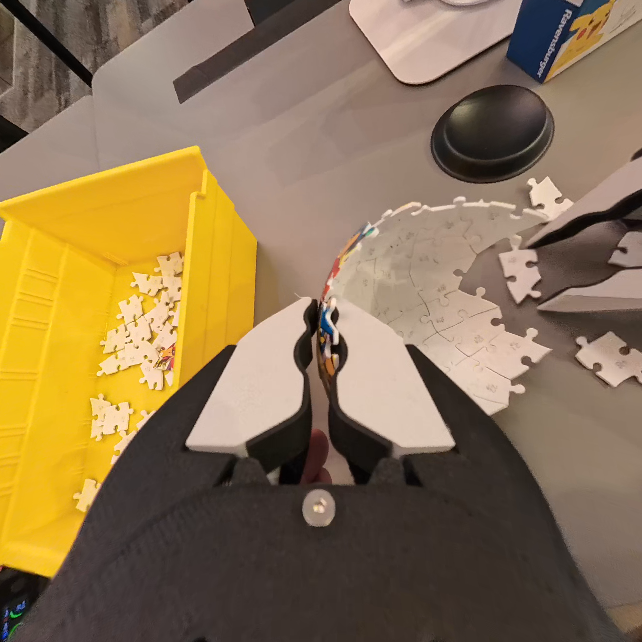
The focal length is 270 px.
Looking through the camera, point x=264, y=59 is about 330 millimetres away.
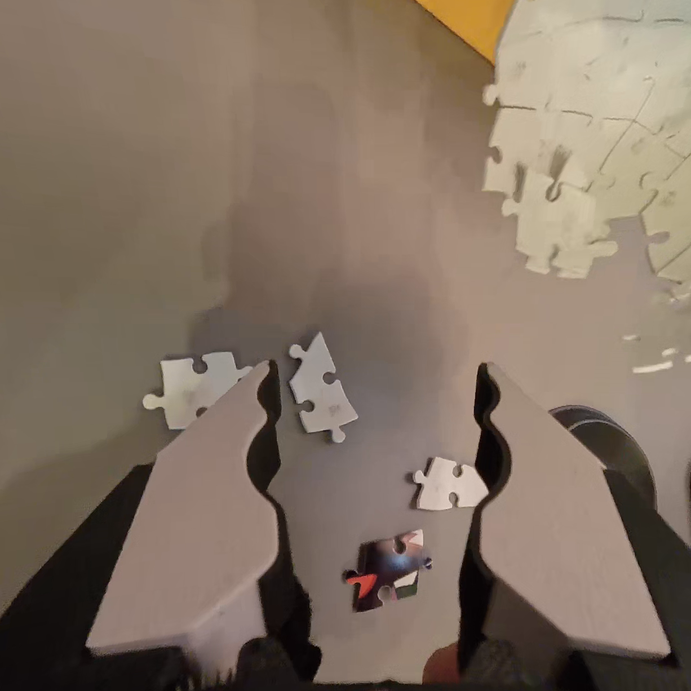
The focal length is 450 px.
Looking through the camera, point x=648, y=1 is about 151 millimetres away.
